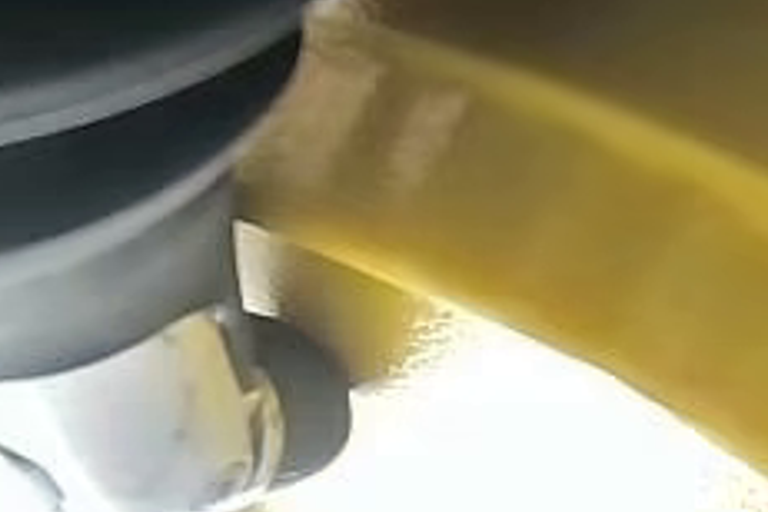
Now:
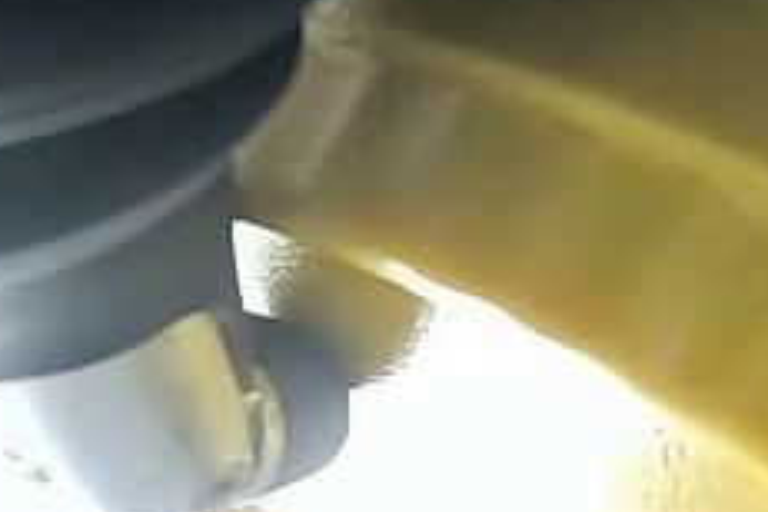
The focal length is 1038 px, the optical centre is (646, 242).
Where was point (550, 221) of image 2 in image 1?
moved
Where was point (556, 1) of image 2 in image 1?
moved
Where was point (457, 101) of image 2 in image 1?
moved
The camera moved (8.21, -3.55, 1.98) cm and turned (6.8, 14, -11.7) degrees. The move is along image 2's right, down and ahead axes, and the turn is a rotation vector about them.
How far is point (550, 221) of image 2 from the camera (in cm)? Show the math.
Same point in image 1: it moved, so can't triangulate
Depth ≈ 7.9 cm
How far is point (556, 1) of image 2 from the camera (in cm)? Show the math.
Same point in image 1: it moved, so can't triangulate
Depth ≈ 8.5 cm
